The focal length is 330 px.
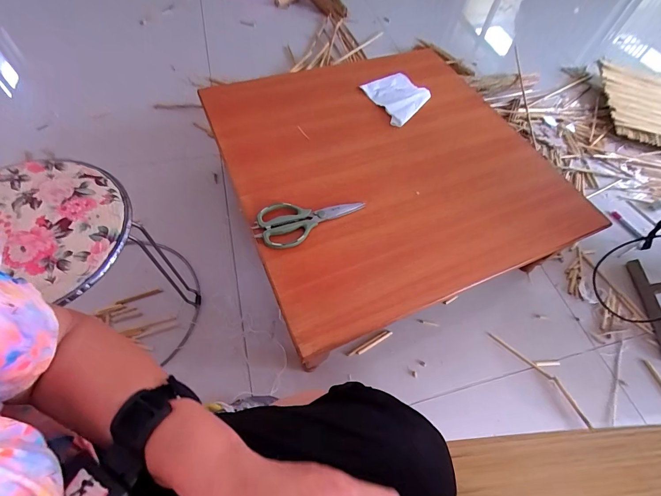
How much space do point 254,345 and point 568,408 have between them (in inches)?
26.90

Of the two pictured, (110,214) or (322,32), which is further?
(322,32)

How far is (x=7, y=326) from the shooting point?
230mm

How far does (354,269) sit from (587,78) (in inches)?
62.72

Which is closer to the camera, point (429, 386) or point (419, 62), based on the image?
point (429, 386)

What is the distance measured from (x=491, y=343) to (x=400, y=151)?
19.98 inches

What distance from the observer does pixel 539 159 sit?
30.15 inches

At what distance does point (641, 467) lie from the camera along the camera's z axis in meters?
0.349

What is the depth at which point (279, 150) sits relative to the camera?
0.712 metres

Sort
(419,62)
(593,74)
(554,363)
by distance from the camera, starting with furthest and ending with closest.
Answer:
1. (593,74)
2. (419,62)
3. (554,363)

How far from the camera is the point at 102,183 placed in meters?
0.538

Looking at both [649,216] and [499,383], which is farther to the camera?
[649,216]

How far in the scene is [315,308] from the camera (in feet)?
1.753

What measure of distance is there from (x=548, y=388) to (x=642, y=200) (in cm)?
79.2

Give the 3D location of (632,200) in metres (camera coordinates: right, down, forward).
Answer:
(0.986, -0.154, 1.067)

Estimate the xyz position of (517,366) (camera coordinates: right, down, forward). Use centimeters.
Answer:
(42.7, 27.0, 74.6)

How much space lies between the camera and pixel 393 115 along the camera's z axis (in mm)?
804

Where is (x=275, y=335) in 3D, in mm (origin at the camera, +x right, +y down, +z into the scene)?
(-126, 200, 745)

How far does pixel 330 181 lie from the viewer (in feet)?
2.303

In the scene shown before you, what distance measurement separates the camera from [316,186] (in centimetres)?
68.7

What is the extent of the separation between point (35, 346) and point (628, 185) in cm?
152.1

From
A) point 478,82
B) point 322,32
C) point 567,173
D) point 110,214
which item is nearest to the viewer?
point 110,214

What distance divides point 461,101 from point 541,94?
0.726 meters
